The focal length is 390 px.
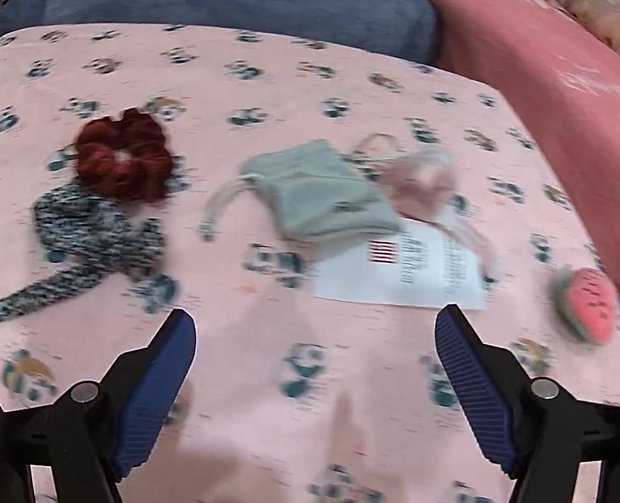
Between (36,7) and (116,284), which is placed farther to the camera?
(36,7)

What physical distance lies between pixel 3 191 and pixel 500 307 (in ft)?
1.186

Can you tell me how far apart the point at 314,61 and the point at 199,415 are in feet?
1.140

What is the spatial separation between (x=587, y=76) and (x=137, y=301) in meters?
0.727

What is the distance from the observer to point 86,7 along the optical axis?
0.393m

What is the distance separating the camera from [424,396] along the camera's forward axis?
0.681 ft

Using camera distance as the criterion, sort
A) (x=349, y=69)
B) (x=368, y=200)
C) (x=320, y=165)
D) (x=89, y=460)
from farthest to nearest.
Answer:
(x=349, y=69) > (x=320, y=165) > (x=368, y=200) > (x=89, y=460)

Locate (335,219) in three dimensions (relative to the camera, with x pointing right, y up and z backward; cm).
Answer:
(1.6, 1.9, -23.7)

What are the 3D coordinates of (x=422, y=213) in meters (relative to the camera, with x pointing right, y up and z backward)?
(0.077, 0.025, -0.261)

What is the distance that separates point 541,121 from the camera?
1.671ft

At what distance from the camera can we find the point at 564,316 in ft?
0.855

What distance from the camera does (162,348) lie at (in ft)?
0.311

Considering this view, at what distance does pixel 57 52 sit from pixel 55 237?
0.842 ft

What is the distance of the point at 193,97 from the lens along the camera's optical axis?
306 millimetres

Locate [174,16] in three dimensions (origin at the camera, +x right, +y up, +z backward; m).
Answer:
(-0.189, 0.316, -0.445)

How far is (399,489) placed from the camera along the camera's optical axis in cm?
17.5

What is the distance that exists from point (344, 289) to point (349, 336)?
3.0cm

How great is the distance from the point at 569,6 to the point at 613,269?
100.5 cm

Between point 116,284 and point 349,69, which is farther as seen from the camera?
point 349,69

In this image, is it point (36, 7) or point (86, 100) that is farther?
point (36, 7)

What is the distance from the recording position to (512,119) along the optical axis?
42.2 cm

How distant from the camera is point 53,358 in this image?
172mm

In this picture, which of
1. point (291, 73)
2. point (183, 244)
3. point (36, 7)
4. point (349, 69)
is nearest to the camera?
point (183, 244)
